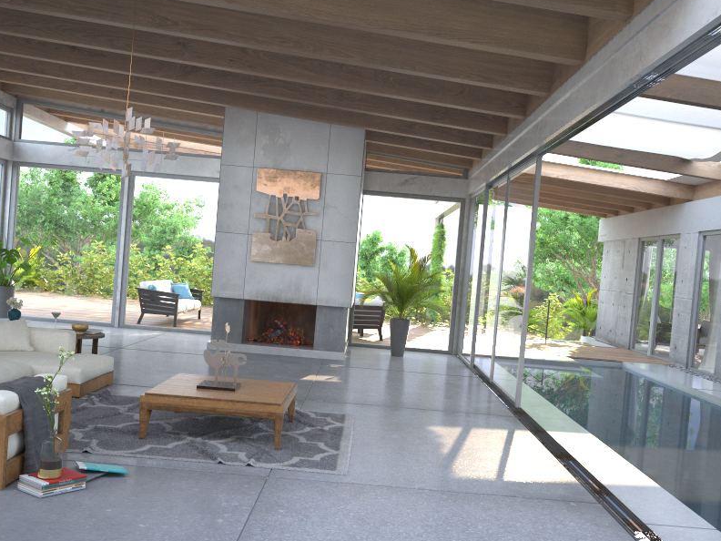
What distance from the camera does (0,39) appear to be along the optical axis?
9944mm

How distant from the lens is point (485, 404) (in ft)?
28.7

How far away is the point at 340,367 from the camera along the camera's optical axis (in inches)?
429

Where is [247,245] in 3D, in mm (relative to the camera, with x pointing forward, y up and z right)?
(11724, 361, -1640)

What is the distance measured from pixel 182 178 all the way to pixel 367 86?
5.99 meters

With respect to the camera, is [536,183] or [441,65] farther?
[536,183]

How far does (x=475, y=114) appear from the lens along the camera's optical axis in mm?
9885

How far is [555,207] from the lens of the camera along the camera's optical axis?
67.7 feet

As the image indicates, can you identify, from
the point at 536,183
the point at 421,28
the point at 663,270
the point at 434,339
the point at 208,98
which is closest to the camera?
the point at 421,28

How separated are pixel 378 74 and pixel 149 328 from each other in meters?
7.10

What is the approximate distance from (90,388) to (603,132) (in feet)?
24.2

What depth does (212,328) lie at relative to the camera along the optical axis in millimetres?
11867

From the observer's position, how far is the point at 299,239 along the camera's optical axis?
1167cm

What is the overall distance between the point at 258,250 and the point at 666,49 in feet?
25.8

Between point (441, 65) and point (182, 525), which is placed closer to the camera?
point (182, 525)

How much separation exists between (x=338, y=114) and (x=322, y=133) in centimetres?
68

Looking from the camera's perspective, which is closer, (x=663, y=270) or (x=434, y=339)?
(x=434, y=339)

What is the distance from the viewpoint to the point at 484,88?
8716 mm

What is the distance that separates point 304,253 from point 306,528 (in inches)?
301

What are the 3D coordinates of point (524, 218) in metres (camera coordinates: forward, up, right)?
(9.14, 0.59, 1.86)

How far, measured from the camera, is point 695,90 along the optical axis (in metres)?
8.24

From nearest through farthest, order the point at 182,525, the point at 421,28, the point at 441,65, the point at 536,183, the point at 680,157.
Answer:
1. the point at 182,525
2. the point at 421,28
3. the point at 441,65
4. the point at 536,183
5. the point at 680,157

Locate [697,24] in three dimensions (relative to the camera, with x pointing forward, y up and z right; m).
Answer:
(4.14, 1.26, 1.72)
